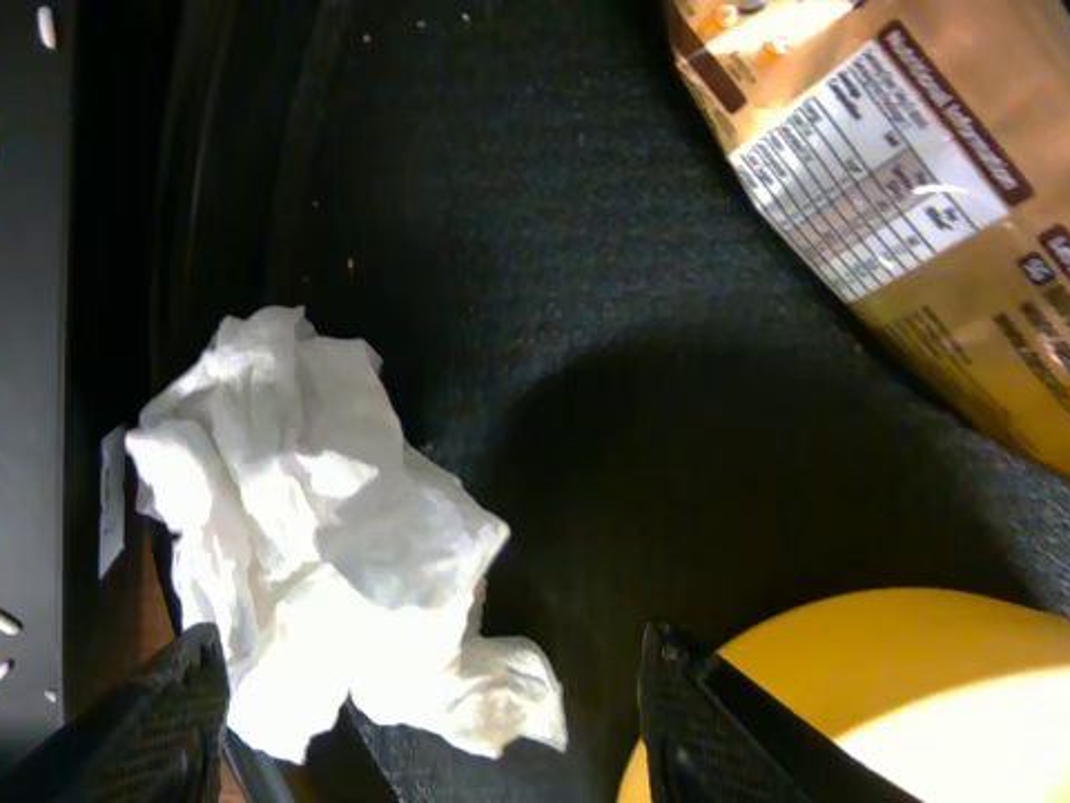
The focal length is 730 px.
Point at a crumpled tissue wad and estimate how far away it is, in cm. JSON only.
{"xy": [326, 525], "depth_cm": 9.8}
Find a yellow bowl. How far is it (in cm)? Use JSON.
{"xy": [903, 692], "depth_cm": 9.0}
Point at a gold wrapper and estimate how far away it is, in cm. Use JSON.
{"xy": [903, 201], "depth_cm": 10.0}
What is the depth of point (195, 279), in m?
0.113
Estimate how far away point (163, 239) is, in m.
0.108
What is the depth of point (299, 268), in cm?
12.5
